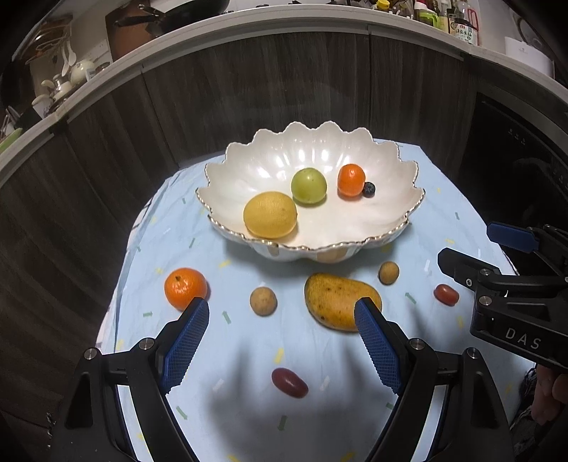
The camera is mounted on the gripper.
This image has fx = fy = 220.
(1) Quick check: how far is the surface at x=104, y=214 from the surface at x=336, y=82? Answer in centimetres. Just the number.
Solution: 90.0
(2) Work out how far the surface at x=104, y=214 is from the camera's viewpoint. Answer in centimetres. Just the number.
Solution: 63.2
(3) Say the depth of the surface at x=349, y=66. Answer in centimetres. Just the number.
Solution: 40.2
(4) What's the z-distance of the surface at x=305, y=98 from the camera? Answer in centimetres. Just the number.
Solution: 47.4
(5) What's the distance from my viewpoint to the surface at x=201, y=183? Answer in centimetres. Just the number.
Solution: 37.5
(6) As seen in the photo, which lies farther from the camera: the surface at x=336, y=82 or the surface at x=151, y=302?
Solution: surface at x=336, y=82
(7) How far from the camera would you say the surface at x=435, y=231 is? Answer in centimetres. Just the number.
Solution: 23.6
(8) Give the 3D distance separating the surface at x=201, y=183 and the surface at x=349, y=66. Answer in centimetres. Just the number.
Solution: 46.5
